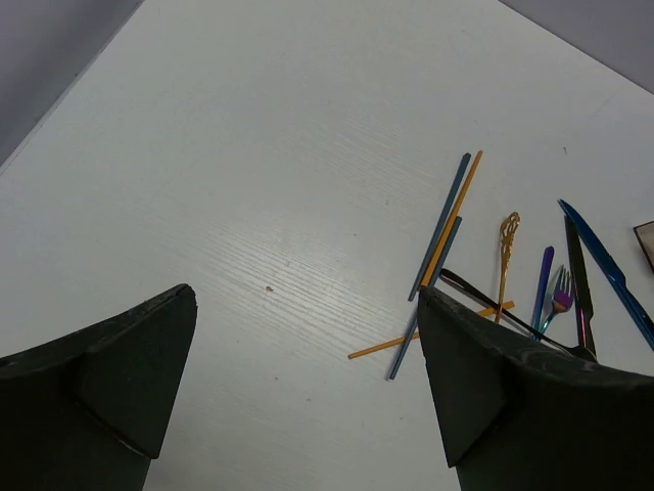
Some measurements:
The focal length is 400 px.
In camera coordinates, point [607, 433] has a depth of 2.1 inches.
Looking through the camera, point [361, 322] is about 15.1 inches away.
Point [402, 119] is at a depth of 17.8 inches.
As the crow flies, point [402, 119] to point [361, 322] is 9.2 inches.
Between point [233, 162] and point [375, 204], the distance is 5.9 inches.
